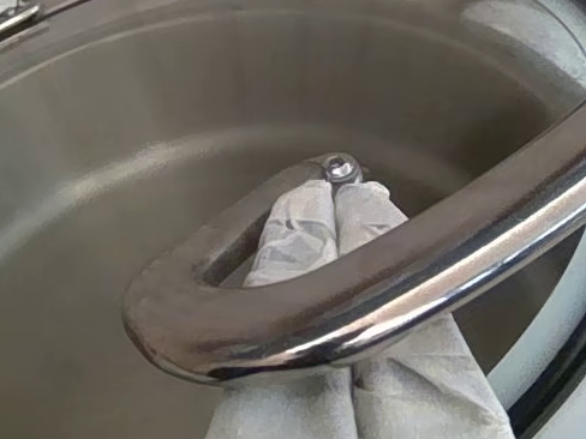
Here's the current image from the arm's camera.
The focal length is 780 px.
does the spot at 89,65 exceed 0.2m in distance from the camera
Yes.
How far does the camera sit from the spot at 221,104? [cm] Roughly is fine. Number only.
37
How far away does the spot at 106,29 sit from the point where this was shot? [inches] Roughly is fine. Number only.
14
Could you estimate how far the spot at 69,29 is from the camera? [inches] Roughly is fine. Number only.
14
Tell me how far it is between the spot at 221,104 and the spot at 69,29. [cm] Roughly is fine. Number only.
8
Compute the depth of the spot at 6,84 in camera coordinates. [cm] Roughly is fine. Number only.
35
